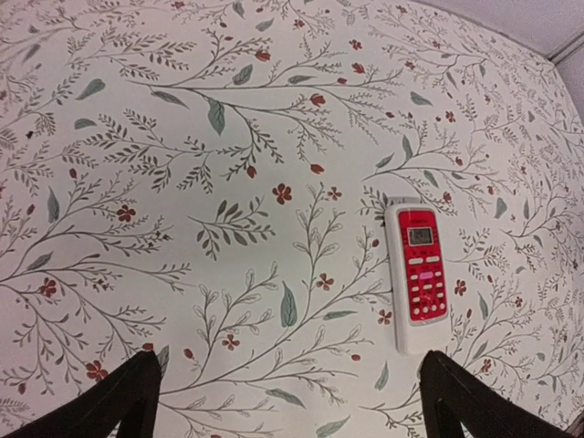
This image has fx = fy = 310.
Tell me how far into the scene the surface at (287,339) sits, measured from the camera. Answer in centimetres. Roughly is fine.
About 22 centimetres.
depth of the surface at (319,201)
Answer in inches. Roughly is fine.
Maybe 10 inches.
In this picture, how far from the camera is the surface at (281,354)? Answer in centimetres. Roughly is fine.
Approximately 22 centimetres.
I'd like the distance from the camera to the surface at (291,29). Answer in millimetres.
About 309 millimetres.
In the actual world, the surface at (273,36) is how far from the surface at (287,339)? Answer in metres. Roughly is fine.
They're about 0.30 metres apart.
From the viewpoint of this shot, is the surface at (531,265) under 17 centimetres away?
No
